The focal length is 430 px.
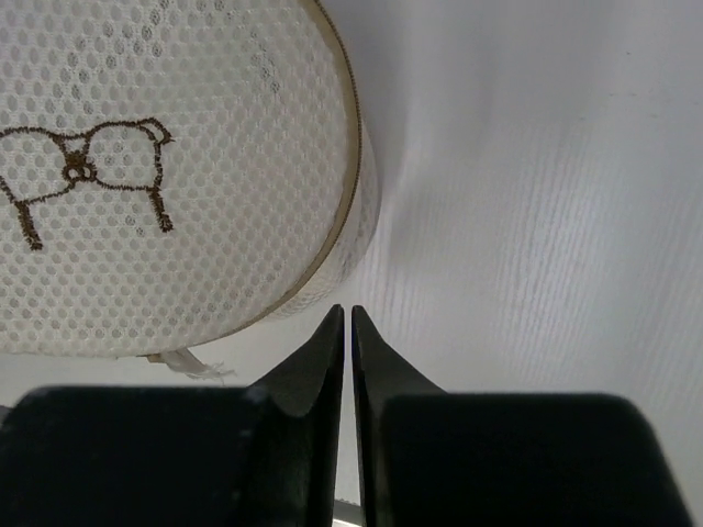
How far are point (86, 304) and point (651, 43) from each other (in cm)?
25.0

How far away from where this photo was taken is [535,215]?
0.22 m

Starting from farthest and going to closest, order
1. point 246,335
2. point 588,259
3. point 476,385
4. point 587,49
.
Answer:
point 246,335 → point 476,385 → point 588,259 → point 587,49

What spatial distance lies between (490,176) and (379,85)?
0.240ft

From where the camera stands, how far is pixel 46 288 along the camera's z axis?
0.13 m

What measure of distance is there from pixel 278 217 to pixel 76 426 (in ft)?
0.34

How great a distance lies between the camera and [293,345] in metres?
0.27

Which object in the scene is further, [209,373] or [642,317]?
[209,373]

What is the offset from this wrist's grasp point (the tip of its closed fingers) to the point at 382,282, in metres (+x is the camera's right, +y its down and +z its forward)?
(0.020, -0.007, 0.094)

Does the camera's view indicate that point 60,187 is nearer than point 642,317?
Yes

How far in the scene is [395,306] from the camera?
24.5 cm

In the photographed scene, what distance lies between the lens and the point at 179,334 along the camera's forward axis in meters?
0.14

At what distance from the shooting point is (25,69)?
114mm

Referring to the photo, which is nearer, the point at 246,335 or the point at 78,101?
the point at 78,101

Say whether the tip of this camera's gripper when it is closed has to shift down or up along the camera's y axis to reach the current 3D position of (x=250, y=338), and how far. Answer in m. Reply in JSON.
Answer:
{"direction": "down", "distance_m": 0.030}

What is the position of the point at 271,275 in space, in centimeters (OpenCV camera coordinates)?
(-2.6, 0.4, 13.6)

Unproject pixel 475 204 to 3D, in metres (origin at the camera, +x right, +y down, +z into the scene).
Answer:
(0.063, -0.030, 0.223)

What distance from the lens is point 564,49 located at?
0.650 feet

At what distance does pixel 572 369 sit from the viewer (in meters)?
0.23

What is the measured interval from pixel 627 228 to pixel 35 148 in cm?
24.2

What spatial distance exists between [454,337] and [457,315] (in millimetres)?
13

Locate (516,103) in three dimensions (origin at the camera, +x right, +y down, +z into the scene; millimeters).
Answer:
(80, -77, 208)

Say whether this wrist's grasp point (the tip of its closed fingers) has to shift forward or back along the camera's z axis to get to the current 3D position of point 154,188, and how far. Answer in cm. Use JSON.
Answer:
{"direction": "back", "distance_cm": 2.4}

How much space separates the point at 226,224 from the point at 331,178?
0.113 ft

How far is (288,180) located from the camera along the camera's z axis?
12.8cm

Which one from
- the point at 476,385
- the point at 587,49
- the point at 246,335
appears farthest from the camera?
the point at 246,335

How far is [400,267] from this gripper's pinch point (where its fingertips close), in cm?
9.5
